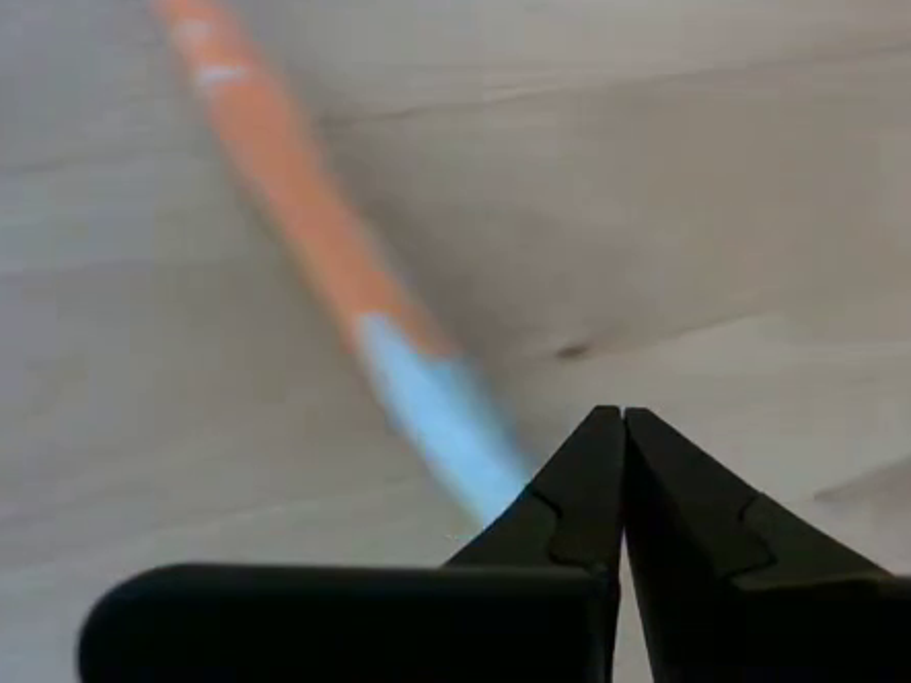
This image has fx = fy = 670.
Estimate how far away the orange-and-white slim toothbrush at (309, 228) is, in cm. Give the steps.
Physical span: about 1.1 cm
Edges: (286, 243), (348, 203)
Span in the image = sqrt((348 - 286)^2 + (243 - 203)^2) = 74 px
Depth = focal length * physical span / span in the image = 670 * 1.1 / 74 = 10.0 cm
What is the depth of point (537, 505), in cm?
7.0
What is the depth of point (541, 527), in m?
0.07
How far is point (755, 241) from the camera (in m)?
0.13
